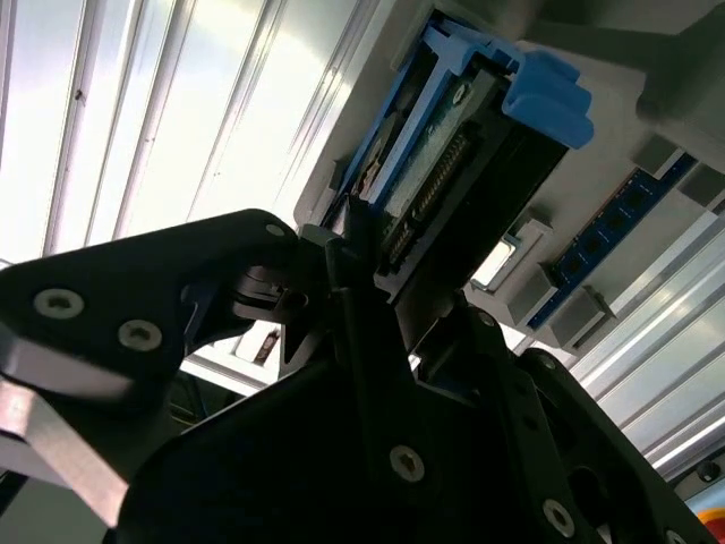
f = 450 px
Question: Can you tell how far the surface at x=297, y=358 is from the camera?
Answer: around 4 inches

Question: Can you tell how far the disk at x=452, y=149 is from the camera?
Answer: around 4 inches

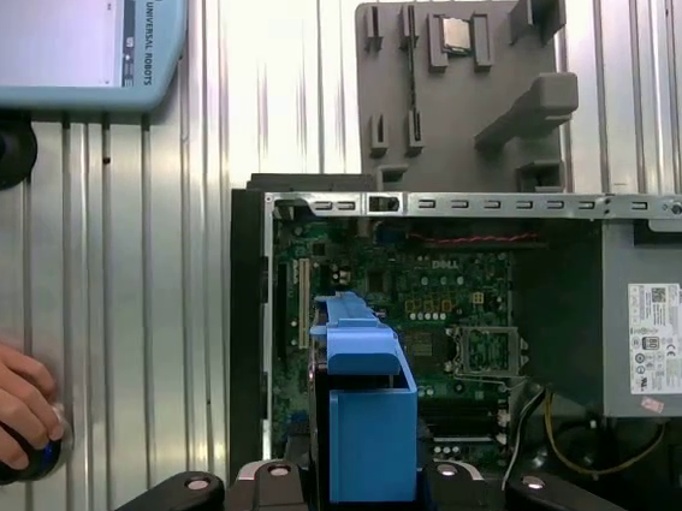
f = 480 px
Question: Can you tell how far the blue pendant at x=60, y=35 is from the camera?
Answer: around 18 inches

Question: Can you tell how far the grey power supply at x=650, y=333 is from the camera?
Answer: around 13 inches

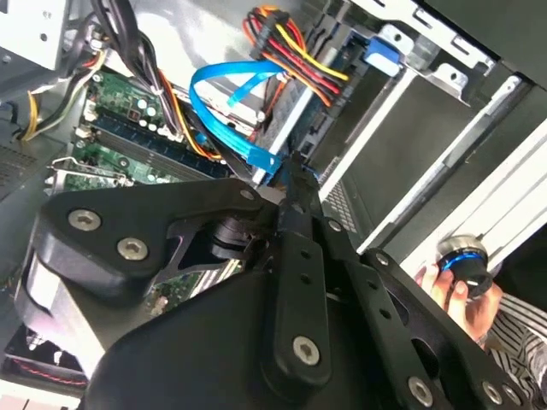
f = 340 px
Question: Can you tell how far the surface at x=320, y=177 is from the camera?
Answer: around 8 inches

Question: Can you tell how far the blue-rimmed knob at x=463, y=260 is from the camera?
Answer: around 16 inches

